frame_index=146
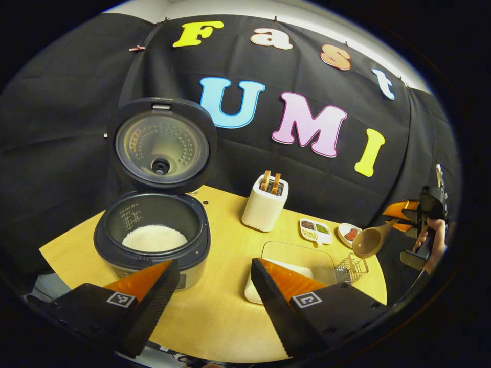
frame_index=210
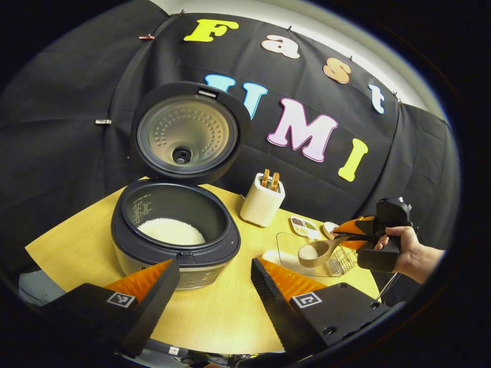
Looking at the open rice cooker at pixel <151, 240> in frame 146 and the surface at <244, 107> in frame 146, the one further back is the surface at <244, 107> in frame 146.
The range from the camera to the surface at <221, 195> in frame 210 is 73.9 cm.
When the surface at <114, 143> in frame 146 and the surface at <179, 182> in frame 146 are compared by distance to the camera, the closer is the surface at <114, 143> in frame 146.
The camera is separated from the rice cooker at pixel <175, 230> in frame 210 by 34.2 cm.
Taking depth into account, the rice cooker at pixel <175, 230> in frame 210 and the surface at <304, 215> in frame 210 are 82.2 cm apart.
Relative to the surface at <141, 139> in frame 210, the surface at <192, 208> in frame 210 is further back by 11.2 cm.
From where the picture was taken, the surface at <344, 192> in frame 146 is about 80.8 cm away.
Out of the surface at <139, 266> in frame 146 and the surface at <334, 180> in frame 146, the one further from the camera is the surface at <334, 180> in frame 146.
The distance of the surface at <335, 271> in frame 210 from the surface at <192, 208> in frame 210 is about 54.4 cm.
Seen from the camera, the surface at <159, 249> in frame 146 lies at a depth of 30.2 cm.
